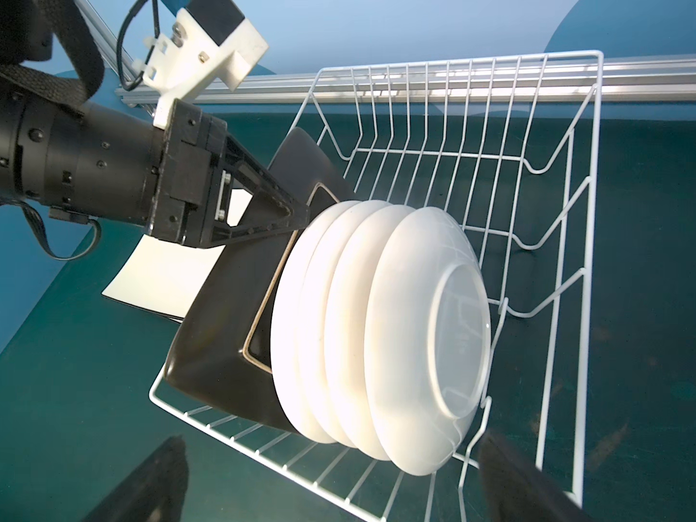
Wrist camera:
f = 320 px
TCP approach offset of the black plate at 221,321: 11.5 centimetres
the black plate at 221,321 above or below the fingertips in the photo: above
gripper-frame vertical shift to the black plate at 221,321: down 4.0 centimetres
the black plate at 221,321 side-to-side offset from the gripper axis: left 6.7 centimetres
